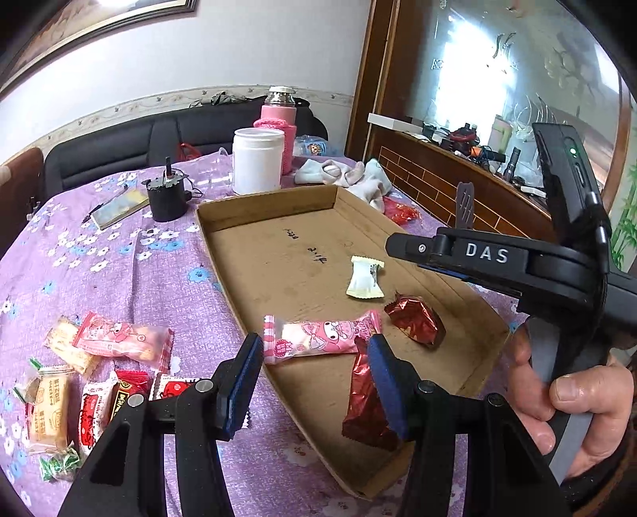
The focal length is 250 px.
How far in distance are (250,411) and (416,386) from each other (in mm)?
116

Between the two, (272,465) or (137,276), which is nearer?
(272,465)

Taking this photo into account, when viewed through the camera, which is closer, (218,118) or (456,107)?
(456,107)

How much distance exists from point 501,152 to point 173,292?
3.860 feet

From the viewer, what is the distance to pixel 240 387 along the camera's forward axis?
80 mm

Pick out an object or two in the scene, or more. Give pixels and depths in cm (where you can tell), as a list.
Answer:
- loose snacks (96, 405)
- cardboard tray (254, 222): 30.3 cm

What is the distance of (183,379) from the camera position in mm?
142

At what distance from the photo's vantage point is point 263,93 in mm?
1235

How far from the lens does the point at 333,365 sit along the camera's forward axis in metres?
0.17

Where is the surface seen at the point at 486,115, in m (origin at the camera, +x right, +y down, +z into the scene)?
(0.790, -0.732, 0.731)

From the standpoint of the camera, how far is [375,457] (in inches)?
4.91

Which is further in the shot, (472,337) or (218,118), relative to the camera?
(218,118)

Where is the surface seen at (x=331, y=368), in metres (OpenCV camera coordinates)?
(0.013, 0.070, 0.173)

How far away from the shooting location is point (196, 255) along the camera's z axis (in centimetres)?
24.5

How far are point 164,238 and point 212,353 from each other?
0.599 feet

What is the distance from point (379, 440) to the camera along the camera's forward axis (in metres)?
0.13

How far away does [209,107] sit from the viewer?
3.504ft

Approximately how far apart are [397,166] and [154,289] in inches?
46.87
